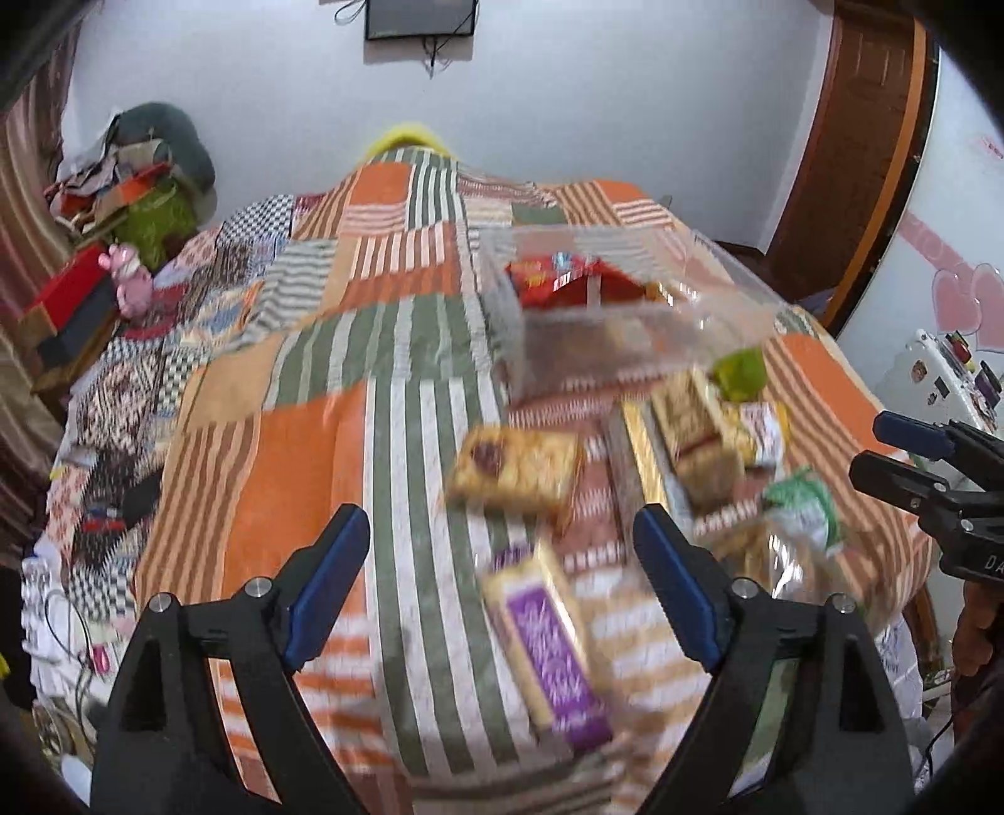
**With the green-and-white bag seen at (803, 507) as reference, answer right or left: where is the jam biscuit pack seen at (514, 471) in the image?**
left

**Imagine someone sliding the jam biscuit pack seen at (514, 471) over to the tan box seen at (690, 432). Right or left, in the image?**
right

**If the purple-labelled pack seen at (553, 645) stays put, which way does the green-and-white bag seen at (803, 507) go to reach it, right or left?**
left

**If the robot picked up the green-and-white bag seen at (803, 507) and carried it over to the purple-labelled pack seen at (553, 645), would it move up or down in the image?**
down

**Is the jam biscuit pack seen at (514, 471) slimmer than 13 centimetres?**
yes

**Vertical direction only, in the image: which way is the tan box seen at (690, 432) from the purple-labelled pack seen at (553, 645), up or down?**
up

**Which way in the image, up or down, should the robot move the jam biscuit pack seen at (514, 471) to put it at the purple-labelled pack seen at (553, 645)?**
down

